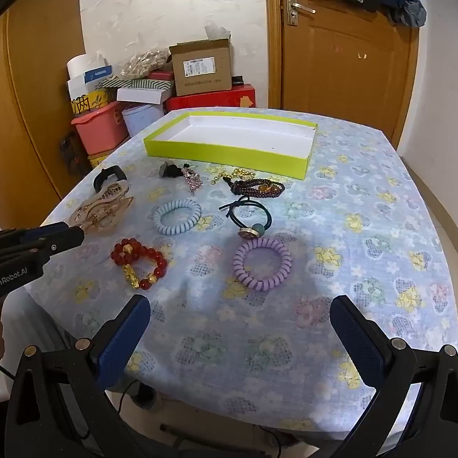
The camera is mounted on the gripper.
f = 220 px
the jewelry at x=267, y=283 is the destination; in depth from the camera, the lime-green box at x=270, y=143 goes closer
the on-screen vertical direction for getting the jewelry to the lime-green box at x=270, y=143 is up
